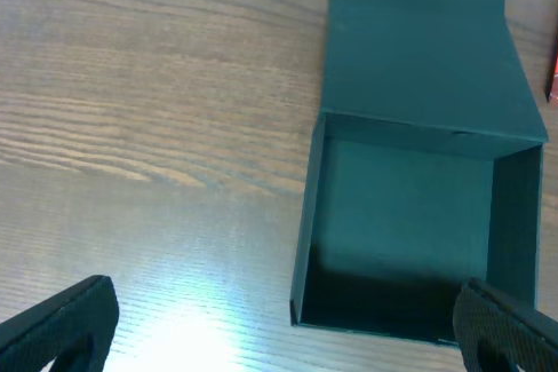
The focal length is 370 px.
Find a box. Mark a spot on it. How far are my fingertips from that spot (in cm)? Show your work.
Where the fingertips would meet: at (279, 297), depth ≈ 9.5 cm
Box: at (421, 218), depth ≈ 39.0 cm
Forward = object depth − fingertip depth = 39.0 − 9.5 = 29.5 cm
Right of the fingertips ≈ 14.6 cm
Down from the fingertips ≈ 2.1 cm
Distance = √(forward² + right² + down²) = √(29.5² + 14.6² + 2.1²) = 33.0 cm
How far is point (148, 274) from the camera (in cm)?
38.3
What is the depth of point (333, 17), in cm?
40.0
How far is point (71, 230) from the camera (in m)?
0.389
